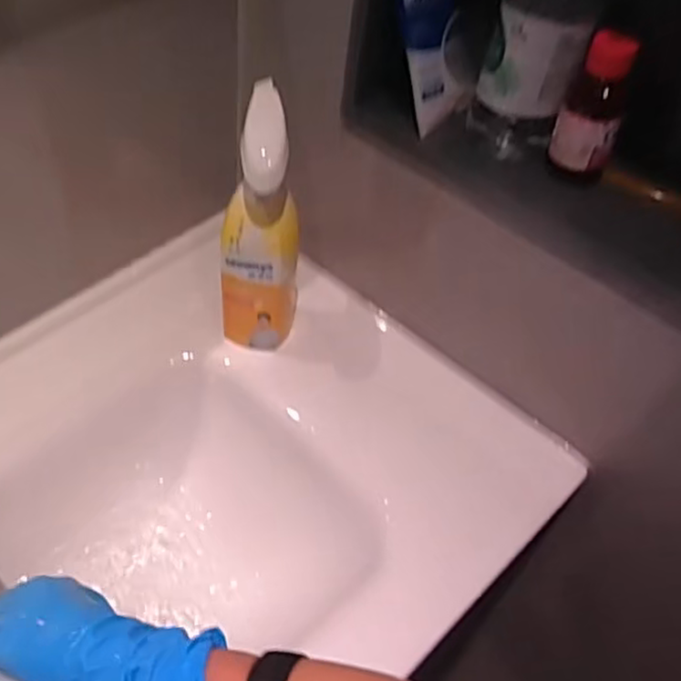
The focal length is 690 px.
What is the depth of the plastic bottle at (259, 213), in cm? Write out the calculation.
Endpoints: (261, 79), (261, 350)
Actual size ≈ 24.7 cm
Size in the image = 350 − 79 = 271 px
Distance = focal length × actual size / size in the image = 690 × 24.7 / 271 = 62.9 cm
